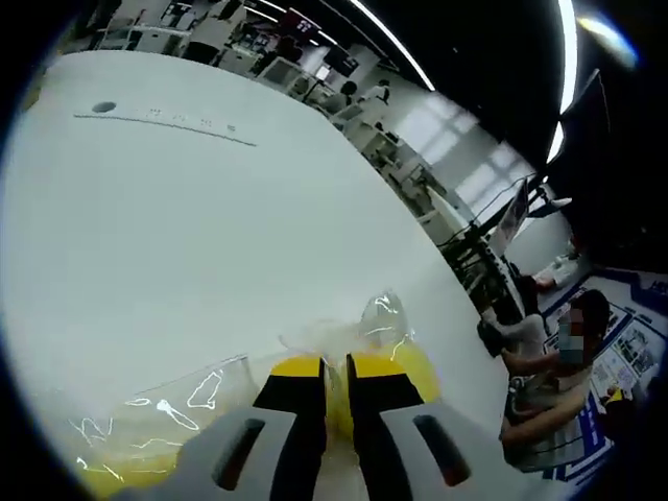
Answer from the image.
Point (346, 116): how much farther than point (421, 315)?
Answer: Approximately 229.8 centimetres
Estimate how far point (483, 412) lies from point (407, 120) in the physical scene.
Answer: Approximately 578.0 centimetres
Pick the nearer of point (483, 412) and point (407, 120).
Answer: Point (483, 412)
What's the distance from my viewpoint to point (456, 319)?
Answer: Approximately 33.5 centimetres
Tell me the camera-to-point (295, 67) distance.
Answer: Approximately 172.3 centimetres
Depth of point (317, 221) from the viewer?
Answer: Approximately 25.4 centimetres
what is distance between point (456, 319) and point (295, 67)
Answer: Approximately 258.3 centimetres
